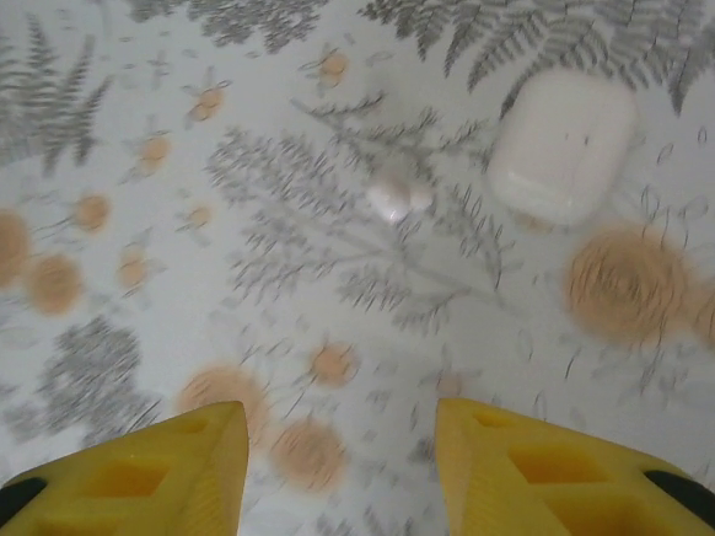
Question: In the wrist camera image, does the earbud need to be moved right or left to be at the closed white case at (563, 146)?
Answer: Right.

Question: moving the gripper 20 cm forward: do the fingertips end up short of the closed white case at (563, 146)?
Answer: No.

